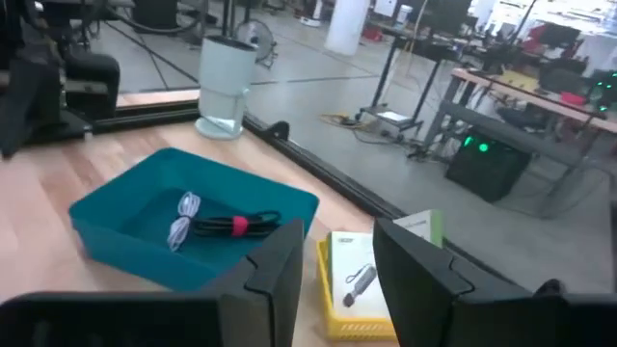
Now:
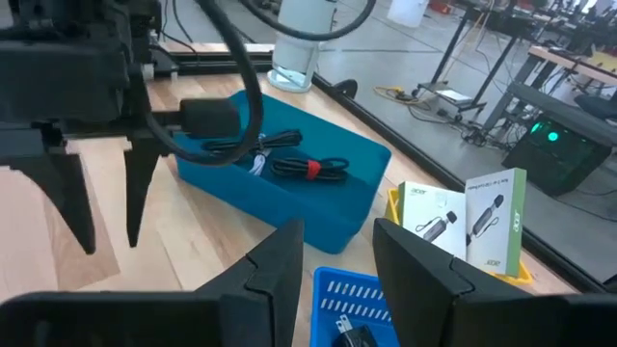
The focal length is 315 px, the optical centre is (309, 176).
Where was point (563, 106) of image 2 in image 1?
[487, 119]
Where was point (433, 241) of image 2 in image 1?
[364, 290]
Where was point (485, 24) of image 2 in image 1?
[411, 51]
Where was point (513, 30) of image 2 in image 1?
[435, 55]
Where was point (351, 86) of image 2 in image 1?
[282, 128]
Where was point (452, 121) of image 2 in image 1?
[395, 141]
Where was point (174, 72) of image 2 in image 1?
[87, 133]
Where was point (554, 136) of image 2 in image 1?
[484, 147]
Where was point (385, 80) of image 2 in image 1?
[328, 107]
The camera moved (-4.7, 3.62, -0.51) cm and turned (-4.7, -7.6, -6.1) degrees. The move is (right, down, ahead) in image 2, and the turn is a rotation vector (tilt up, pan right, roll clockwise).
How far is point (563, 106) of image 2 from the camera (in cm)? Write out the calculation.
Match in image 1: (487, 119)
Lens distortion: small
With the camera's turn undone = (487, 119) rotated by (4.7, 7.6, 6.1) degrees = (558, 109)
Parallax in x = 558 - 563 = -5 px, too small to triangulate
Depth ≈ 240.2 cm
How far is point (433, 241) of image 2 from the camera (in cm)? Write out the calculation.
Match in image 1: (364, 290)
Lens distortion: small
With the camera's turn undone = (364, 290) rotated by (4.7, 7.6, 6.1) degrees = (395, 272)
Parallax in x = 395 - 433 = -38 px
Pixels from centre = 395 - 309 = 86 px
Depth = (focal length * move right - pixels from centre * move ahead) / parallax = (315 * (-4.7) - 86 * (-0.51)) / (-38) = (-1480.5 - (-43.86)) / (-38) = -1436.64 / (-38) = 37.8 cm
